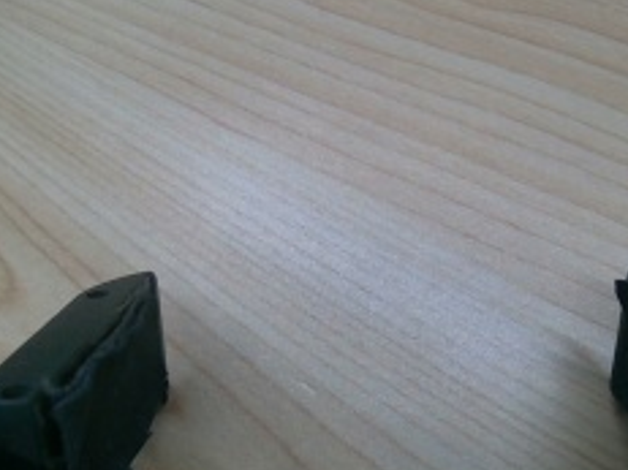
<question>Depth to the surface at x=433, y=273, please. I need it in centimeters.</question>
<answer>11.4</answer>
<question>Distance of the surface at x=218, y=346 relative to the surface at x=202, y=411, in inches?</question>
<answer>0.5</answer>
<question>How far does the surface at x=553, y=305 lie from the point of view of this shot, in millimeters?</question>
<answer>109</answer>
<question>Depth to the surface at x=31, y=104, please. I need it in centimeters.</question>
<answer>14.0</answer>
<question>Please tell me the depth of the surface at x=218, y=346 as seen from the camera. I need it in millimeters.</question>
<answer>108</answer>
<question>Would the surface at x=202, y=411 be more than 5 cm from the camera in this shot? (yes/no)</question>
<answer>yes</answer>
